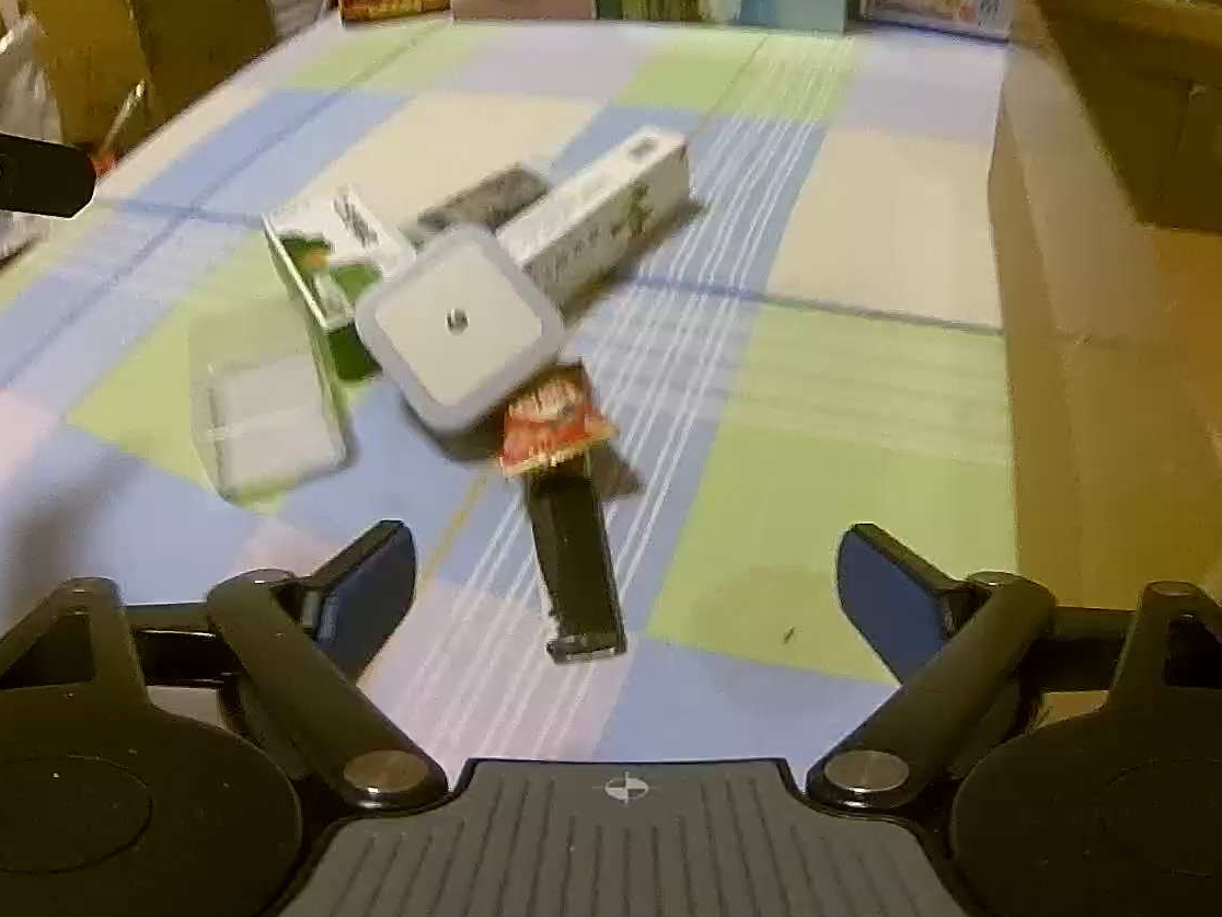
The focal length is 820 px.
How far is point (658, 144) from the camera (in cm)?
39.7
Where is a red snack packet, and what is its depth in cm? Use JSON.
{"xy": [552, 426], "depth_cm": 28.1}
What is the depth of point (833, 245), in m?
0.391
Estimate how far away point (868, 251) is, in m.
0.386
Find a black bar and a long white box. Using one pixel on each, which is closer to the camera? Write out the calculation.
Black bar: at (579, 569), depth ~ 25.1 cm
Long white box: at (601, 218), depth ~ 36.7 cm
Depths: 25.1 < 36.7
Answer: black bar
